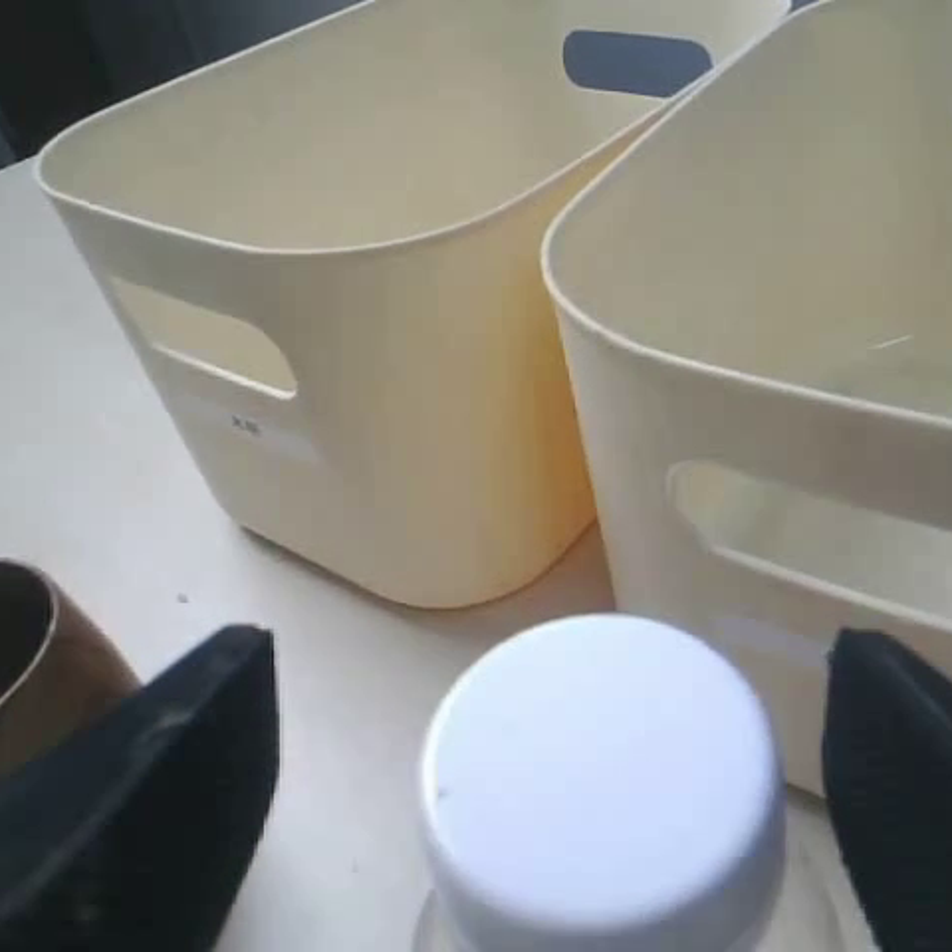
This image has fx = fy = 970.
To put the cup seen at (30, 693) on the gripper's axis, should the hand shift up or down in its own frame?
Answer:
down
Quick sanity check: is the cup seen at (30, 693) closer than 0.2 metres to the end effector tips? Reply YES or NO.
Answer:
YES
